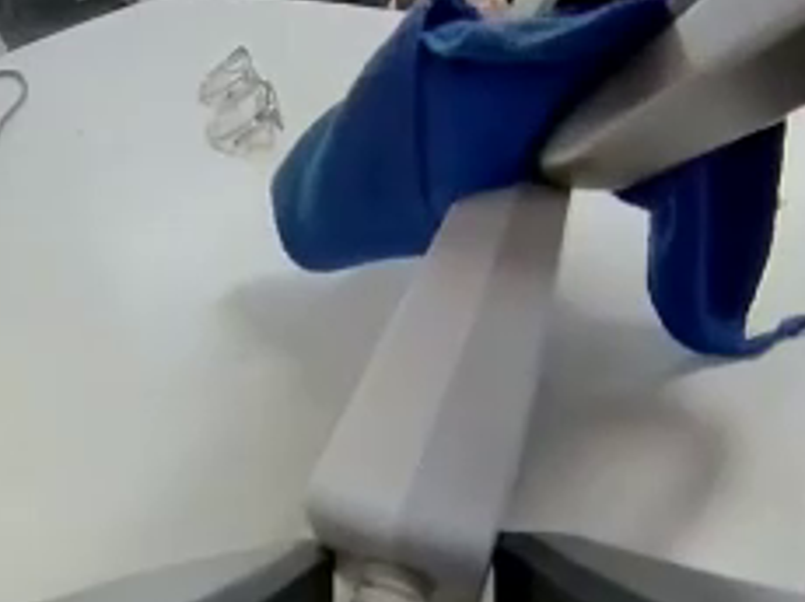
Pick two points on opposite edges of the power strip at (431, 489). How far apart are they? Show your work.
Actual size: about 3.3 cm
Endpoints: (323, 455), (501, 511)
Size in pixels = sqrt((501 - 323)^2 + (511 - 455)^2) = 187 px
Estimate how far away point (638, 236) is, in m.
0.212
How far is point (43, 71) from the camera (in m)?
0.436
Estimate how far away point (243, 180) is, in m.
0.258
